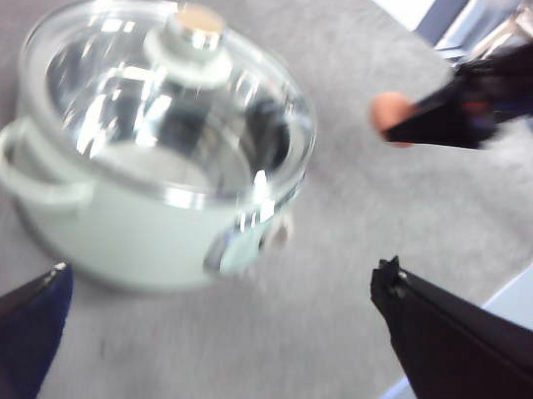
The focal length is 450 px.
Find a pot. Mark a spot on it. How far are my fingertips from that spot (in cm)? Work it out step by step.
Where the fingertips would meet: pixel (224, 277), depth ≈ 13.3 cm
Pot: pixel (150, 217), depth ≈ 29.7 cm
Forward = object depth − fingertip depth = 29.7 − 13.3 = 16.4 cm
Right of the fingertips ≈ -5.0 cm
Down from the fingertips ≈ -0.7 cm
Total distance = √(forward² + right² + down²) = √(16.4² + (-5.0)² + (-0.7)²) = 17.2 cm
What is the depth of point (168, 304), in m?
0.390
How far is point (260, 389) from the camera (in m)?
0.368
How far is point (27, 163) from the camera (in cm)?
31.3
